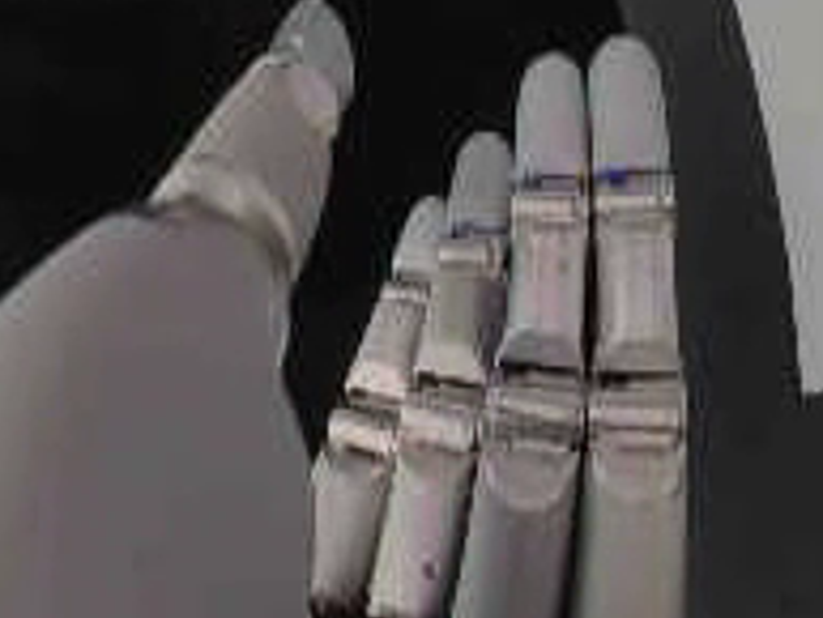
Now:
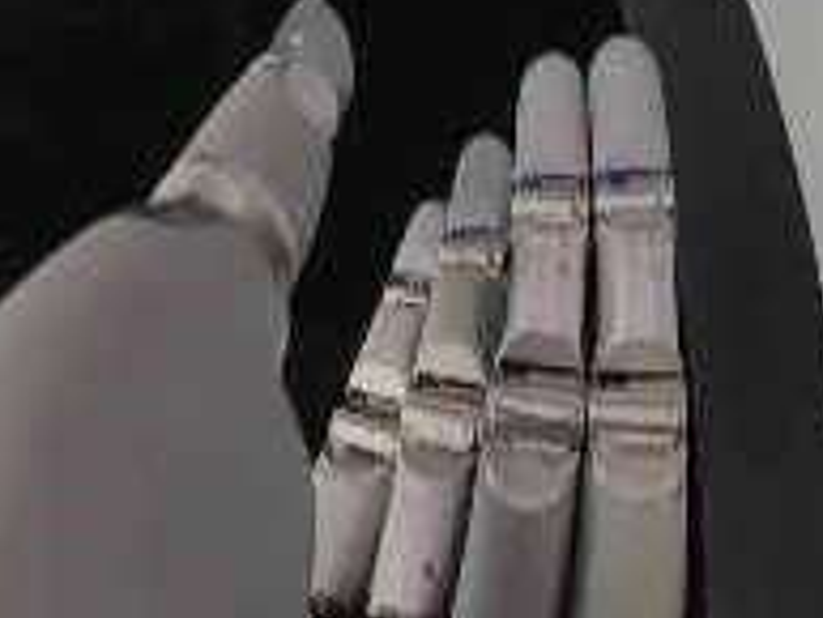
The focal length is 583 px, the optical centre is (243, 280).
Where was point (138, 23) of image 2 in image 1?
out of view
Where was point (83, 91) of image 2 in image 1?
[88, 50]
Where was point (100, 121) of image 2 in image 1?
[105, 80]
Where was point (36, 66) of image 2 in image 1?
[41, 24]
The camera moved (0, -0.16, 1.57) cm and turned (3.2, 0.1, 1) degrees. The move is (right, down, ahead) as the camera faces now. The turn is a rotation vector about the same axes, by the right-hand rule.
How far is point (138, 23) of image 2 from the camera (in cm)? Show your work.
Match in image 1: out of view, so can't triangulate
Estimated depth ~ 83.4 cm
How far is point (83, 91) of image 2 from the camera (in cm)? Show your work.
Match in image 1: (88, 50)
Lens distortion: too large to triangulate
Estimated depth ~ 81.1 cm
